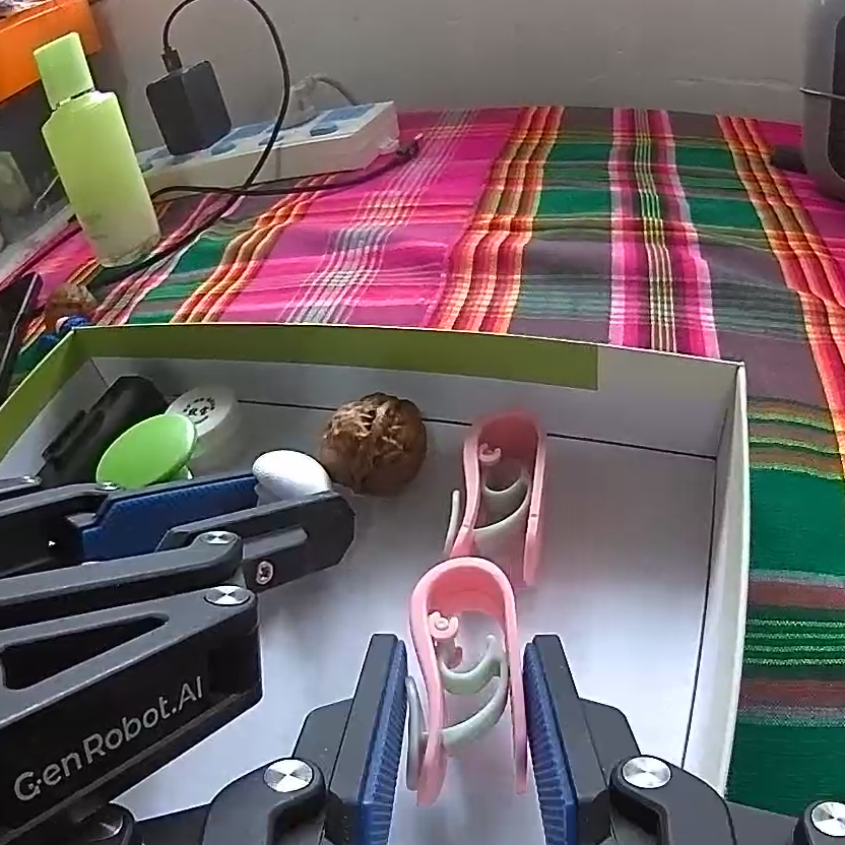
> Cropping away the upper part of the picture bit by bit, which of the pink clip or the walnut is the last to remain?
the pink clip
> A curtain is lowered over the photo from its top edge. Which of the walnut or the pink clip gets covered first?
the walnut
